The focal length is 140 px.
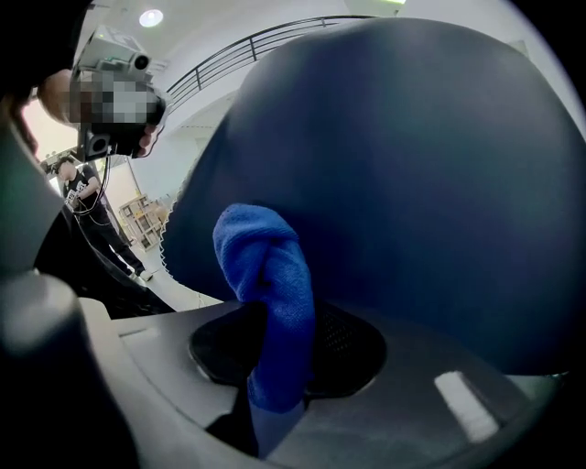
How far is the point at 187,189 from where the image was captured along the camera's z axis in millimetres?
116

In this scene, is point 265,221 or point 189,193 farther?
point 189,193

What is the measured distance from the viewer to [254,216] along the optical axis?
0.310ft

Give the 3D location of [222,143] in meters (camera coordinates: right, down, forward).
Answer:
(-0.065, -0.081, 0.108)

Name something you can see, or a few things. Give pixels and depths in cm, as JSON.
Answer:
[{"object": "cloth", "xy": [266, 274], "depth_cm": 9.0}]

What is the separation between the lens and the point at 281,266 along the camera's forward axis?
89mm

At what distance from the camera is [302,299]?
3.27 inches

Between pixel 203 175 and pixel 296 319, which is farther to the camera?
pixel 203 175

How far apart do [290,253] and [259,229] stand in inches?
1.04

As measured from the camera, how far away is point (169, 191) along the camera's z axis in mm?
2840

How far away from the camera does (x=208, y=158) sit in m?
0.111

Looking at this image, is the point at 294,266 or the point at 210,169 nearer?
the point at 294,266

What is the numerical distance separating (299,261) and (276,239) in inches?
0.88

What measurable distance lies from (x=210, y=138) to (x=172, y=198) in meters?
4.228

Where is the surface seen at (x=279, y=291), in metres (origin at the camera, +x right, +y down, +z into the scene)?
(-0.008, 0.039, 0.085)

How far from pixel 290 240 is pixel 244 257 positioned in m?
0.034

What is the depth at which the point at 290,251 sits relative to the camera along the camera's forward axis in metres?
0.094

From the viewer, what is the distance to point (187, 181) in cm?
11.4
